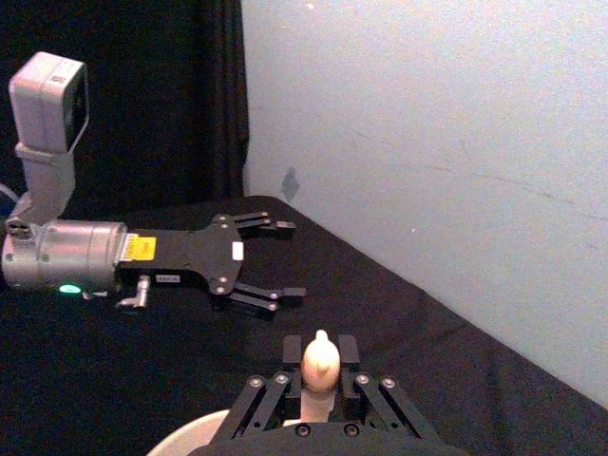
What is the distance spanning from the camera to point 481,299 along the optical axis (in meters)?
0.444

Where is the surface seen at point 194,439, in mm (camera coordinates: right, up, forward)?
(-67, -131, 230)

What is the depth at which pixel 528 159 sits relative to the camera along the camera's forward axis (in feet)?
1.213

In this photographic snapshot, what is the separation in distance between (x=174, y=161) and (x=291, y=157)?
0.319m

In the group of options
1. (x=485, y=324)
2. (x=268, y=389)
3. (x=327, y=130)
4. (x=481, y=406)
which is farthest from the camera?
(x=327, y=130)

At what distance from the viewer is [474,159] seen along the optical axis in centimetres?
41.9

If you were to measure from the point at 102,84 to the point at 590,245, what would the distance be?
85.7 centimetres

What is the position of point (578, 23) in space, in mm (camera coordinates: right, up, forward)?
(235, 175, 316)

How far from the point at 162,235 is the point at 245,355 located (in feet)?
0.523

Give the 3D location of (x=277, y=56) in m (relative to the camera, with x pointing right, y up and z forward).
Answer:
(-0.047, 0.335, 0.726)

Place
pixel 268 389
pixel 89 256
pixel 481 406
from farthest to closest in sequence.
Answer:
1. pixel 481 406
2. pixel 89 256
3. pixel 268 389

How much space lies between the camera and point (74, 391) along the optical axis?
33.3cm

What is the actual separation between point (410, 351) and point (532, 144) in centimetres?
24.4

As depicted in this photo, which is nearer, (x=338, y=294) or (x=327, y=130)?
(x=338, y=294)

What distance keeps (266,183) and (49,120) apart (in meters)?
0.683

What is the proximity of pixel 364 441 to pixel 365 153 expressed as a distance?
20.10 inches

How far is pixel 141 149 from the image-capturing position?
85.0 centimetres

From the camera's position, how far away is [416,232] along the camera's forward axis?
0.511m

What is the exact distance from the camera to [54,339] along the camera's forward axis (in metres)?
0.392

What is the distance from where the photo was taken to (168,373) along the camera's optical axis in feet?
1.182

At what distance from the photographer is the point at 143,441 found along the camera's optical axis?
0.295m

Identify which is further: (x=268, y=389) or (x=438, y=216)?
(x=438, y=216)

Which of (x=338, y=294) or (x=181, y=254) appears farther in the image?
(x=338, y=294)
